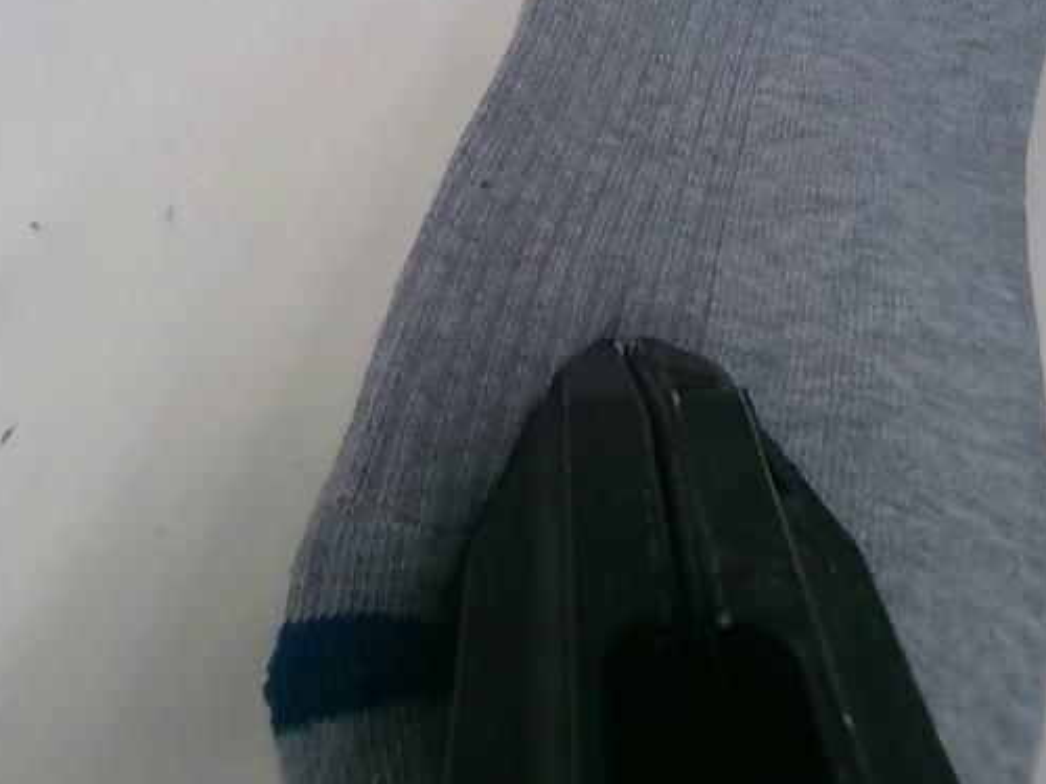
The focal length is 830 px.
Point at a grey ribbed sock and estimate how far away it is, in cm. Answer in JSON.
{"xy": [743, 151], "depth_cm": 10.6}
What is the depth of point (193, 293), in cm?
10.5
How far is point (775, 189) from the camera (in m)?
0.10
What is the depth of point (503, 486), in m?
0.07
